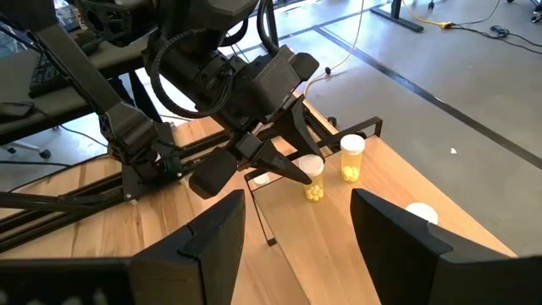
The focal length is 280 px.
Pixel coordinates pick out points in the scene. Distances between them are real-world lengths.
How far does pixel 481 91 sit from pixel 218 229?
238.7cm

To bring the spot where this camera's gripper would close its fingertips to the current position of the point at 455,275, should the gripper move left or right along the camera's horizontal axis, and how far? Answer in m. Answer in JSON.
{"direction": "right", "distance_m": 0.025}

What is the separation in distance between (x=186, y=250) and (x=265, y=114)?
202 millimetres

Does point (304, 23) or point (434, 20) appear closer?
point (434, 20)

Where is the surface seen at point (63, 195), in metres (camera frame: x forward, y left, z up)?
(0.518, 0.408, -0.081)

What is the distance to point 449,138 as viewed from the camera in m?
1.654

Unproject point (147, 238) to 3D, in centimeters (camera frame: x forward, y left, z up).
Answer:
(49.7, 23.5, -15.7)

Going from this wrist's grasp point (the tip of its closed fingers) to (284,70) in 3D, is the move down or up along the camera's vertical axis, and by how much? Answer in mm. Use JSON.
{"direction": "up", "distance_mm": 94}

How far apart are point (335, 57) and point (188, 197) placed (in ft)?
7.479

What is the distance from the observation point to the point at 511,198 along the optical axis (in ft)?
4.389

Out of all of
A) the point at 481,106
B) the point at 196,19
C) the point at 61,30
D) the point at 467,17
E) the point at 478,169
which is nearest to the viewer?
the point at 196,19

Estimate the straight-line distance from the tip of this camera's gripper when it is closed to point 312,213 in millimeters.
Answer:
221

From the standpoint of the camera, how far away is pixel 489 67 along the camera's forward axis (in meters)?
2.082

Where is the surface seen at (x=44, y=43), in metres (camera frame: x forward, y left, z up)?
(0.407, 0.349, 0.164)

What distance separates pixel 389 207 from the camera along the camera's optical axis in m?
0.088

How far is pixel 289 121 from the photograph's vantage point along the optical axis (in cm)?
29.8

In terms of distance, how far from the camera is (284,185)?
0.355 metres

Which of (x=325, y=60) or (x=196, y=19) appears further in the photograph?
(x=325, y=60)

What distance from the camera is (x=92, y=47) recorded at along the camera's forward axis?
787mm

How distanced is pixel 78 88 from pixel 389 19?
3.123 metres

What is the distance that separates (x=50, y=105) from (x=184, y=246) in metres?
0.940

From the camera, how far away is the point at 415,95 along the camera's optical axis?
6.484 ft

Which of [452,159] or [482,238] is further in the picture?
[452,159]

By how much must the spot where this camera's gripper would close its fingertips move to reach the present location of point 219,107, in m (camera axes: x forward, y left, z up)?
(0.143, 0.063, 0.060)

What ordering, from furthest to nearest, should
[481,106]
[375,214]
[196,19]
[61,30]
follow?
[481,106]
[61,30]
[196,19]
[375,214]

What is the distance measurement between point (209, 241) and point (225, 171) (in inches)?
7.84

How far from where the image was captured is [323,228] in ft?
1.006
